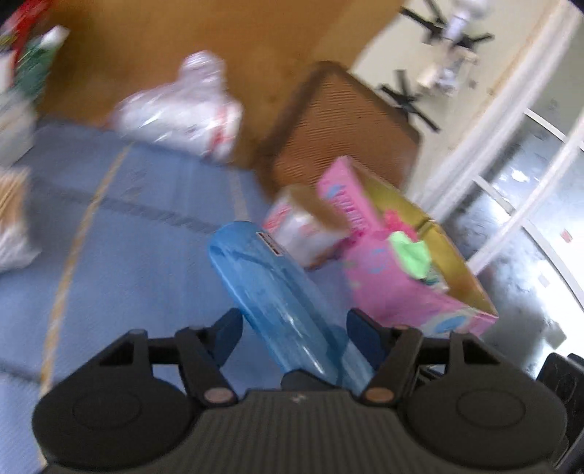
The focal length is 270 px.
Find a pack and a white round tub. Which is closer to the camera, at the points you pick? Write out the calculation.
Pack: pixel (270, 284), depth ≈ 14.5 cm
White round tub: pixel (303, 230), depth ≈ 25.3 cm
Comparison: 14.5 < 25.3
Closer to the camera: pack
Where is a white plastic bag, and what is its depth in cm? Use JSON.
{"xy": [183, 109], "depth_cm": 28.4}
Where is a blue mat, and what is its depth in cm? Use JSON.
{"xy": [128, 237], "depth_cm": 18.3}
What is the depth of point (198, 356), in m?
0.074
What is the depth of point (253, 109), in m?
0.402
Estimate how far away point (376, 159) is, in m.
0.515
